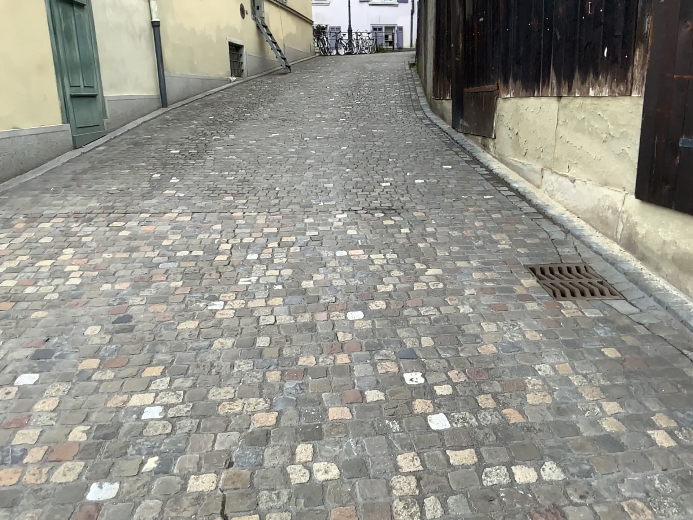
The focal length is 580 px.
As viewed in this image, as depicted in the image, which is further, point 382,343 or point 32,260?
point 32,260

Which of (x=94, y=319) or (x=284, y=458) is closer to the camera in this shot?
(x=284, y=458)

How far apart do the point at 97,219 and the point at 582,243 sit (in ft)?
12.0

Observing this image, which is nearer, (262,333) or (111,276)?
(262,333)

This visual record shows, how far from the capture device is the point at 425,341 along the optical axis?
2781 mm

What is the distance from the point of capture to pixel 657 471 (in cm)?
195

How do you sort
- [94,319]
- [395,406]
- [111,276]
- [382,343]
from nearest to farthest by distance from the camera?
[395,406] → [382,343] → [94,319] → [111,276]

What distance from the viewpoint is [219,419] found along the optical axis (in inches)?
89.2

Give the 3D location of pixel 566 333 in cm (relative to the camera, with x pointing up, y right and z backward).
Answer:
(-36, 111, -283)

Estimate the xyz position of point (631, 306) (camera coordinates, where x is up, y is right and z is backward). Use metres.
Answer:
(-0.24, 1.55, -3.08)

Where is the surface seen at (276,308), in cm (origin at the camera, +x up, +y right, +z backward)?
(-27, -35, -316)

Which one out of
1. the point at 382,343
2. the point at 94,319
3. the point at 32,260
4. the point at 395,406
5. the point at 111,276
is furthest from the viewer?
the point at 32,260

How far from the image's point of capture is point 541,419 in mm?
2201

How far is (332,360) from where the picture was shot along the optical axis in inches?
105

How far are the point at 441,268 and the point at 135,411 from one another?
6.62 feet

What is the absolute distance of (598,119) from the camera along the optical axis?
12.8 feet

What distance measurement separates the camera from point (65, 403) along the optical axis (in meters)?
2.37

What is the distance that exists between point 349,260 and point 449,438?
1.79 meters

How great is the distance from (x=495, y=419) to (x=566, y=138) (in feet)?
9.73

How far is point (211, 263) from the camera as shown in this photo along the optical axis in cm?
374

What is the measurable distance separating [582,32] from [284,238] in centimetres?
256

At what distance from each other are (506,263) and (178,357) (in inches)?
83.0

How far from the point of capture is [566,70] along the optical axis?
435 centimetres
